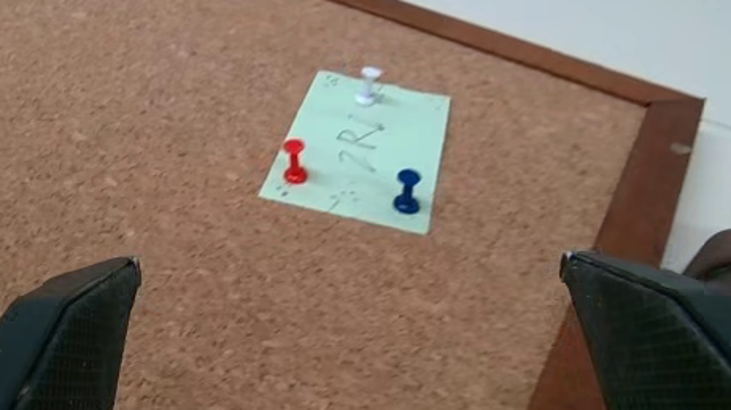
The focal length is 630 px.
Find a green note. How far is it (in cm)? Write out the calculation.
Position in the image: (355, 151)
Opposite edges: (287, 133), (439, 167)
Span in the image = √((439 − 287)² + (167 − 133)²) = 156 px
Real span ≈ 5.0 cm
Depth = focal length × real span ÷ span in the image = 630 × 5.0 ÷ 156 = 20.2 cm
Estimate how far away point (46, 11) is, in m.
0.258
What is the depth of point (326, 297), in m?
0.159
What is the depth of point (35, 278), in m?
0.157
